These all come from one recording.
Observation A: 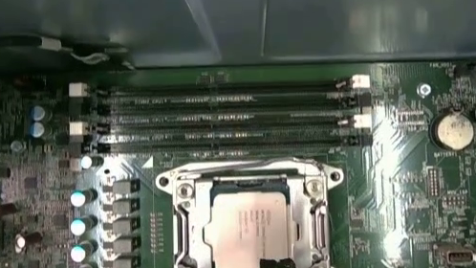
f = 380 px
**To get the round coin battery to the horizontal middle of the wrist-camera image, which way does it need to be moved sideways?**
Left.

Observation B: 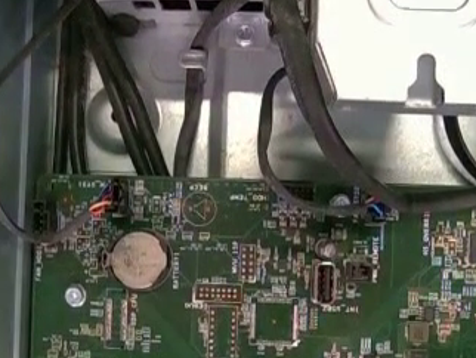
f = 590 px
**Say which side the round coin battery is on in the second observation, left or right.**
Left.

